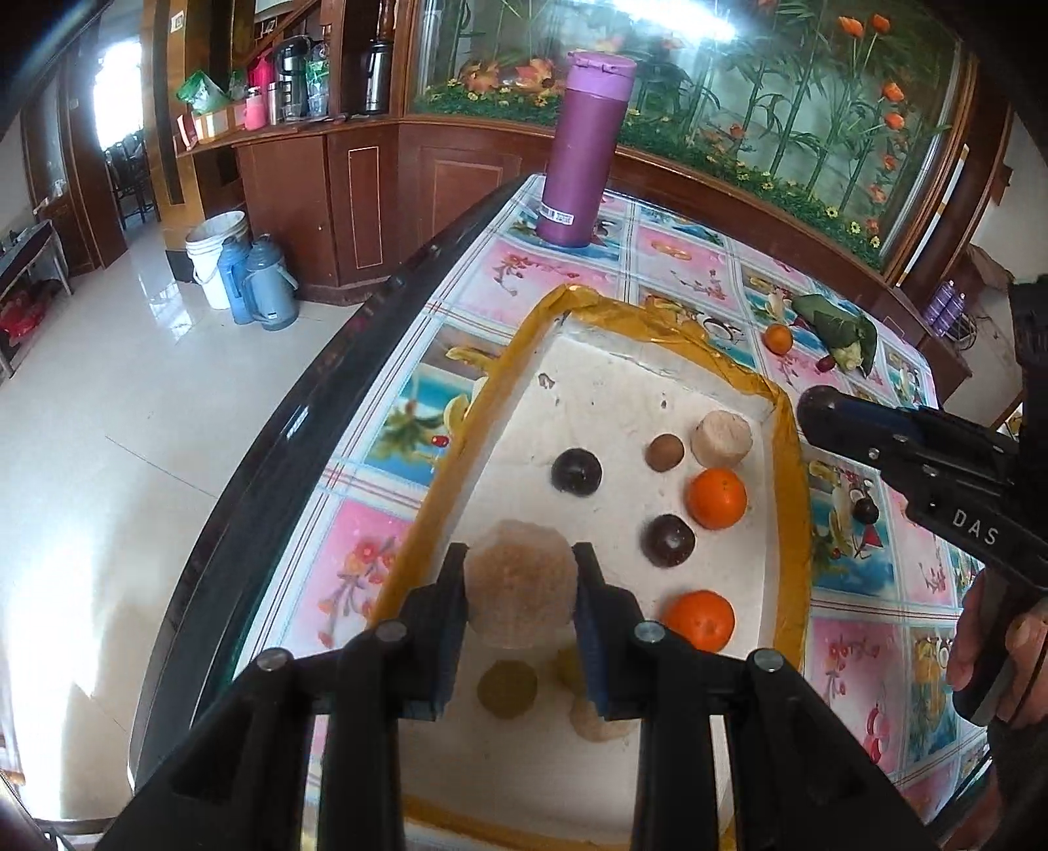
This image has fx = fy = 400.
the dark fruit at x=576, y=474 width:
2.6 cm
the dark fruit at x=576, y=474 to the purple flask at x=565, y=208 straight line:
29.8 cm
the dark fruit at x=576, y=474 observed depth:
20.2 cm
